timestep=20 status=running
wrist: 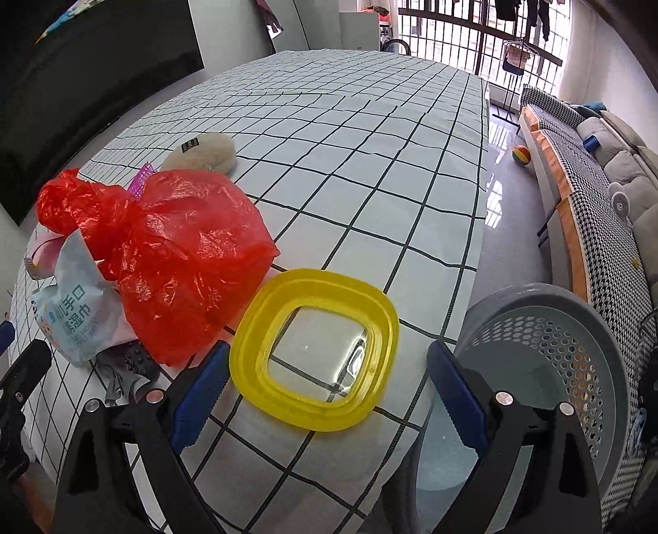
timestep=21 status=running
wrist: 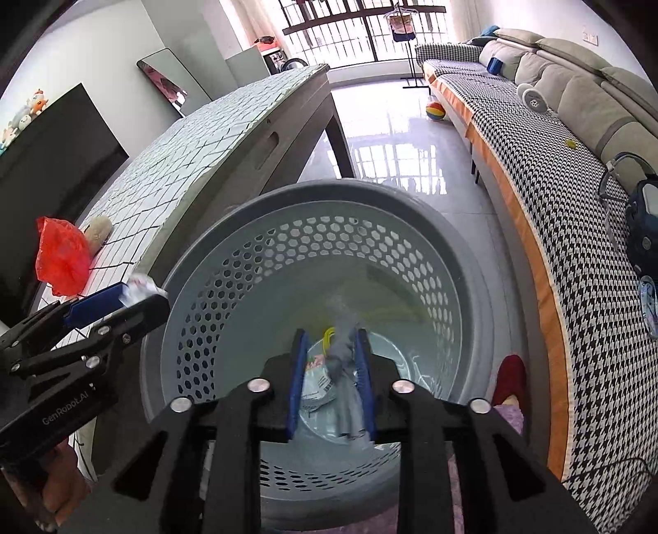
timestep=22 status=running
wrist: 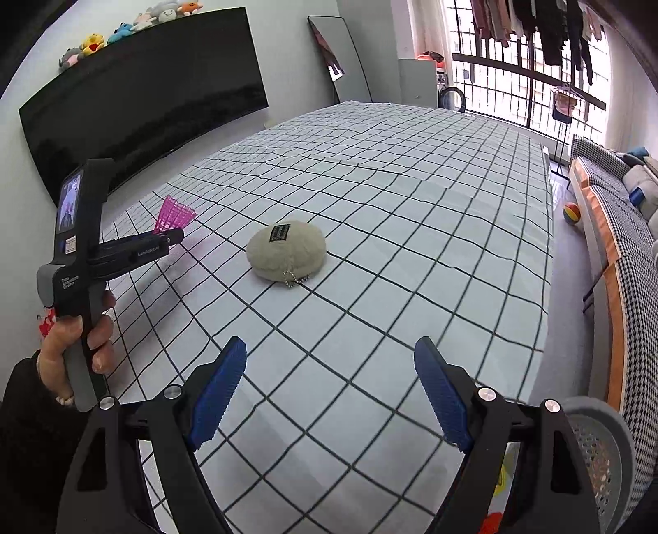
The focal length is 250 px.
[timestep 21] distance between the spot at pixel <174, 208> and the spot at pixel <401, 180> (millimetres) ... 1326
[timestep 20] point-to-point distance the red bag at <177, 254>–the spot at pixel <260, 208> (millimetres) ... 95
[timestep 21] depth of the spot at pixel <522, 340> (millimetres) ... 683
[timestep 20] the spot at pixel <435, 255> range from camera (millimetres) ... 146
